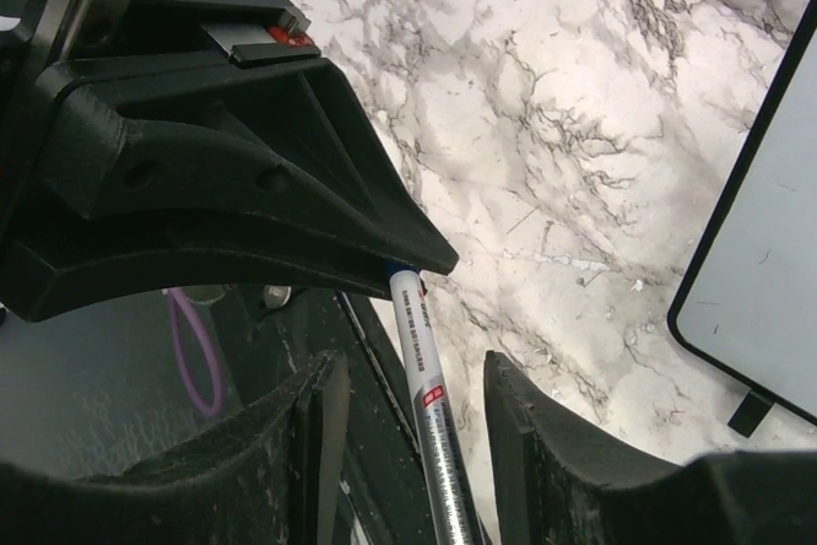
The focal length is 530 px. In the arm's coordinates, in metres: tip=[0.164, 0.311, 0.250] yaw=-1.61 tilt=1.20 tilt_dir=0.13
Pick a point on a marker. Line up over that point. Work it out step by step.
Marker: pixel (458, 528)
Spot straight below the gripper: (418, 362)
Offset right in the image ≈ 0.016 m
Offset up in the image ≈ -0.041 m
Image right, in the arm's axes = (cos(yaw), sin(yaw)) = (cos(-1.61), sin(-1.61)) = (-0.039, -0.999)
Image up, in the arm's axes = (-sin(yaw), cos(yaw)) = (0.999, -0.039)
Move = offset right × image right + offset up × image up = 0.016 × (-0.039, -0.999) + (-0.041) × (0.999, -0.039) = (-0.042, -0.014) m
New position = tip + move = (0.164, 0.311) + (-0.042, -0.014) = (0.122, 0.297) m
Length of the move = √((-0.042)² + (-0.014)²) = 0.044 m
Lined up before moving (within 0.02 m)? 0.044 ≥ 0.02, so no
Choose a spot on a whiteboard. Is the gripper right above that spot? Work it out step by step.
Whiteboard: pixel (811, 307)
Spot straight below the gripper: (418, 362)
Offset right in the image ≈ 0.131 m
Offset up in the image ≈ 0.039 m
Image right, in the arm's axes = (cos(yaw), sin(yaw)) = (cos(-1.61), sin(-1.61)) = (-0.039, -0.999)
Image up, in the arm's axes = (-sin(yaw), cos(yaw)) = (0.999, -0.039)
Move = offset right × image right + offset up × image up = 0.131 × (-0.039, -0.999) + 0.039 × (0.999, -0.039) = (0.034, -0.132) m
New position = tip + move = (0.164, 0.311) + (0.034, -0.132) = (0.198, 0.179) m
Length of the move = √(0.034² + (-0.132)²) = 0.136 m
Lined up (within 0.02 m)? 0.136 ≥ 0.02, so no
